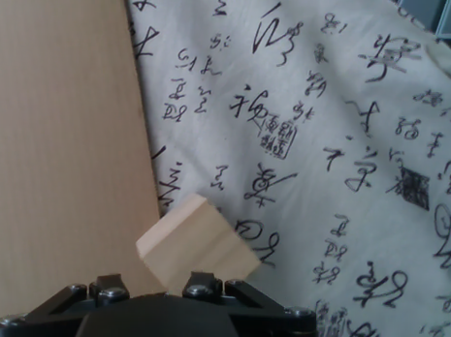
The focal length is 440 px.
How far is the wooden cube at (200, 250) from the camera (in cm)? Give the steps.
Physical size ≈ 6.1 cm
Edges: (161, 284), (230, 225)
Size in the image = √((230 − 161)² + (284 − 225)²) = 91 px
Depth = focal length × physical size ÷ size in the image = 440 × 6.1 ÷ 91 = 29.5 cm
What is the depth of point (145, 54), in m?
0.36
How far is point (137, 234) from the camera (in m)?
0.35
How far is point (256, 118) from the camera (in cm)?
35.8
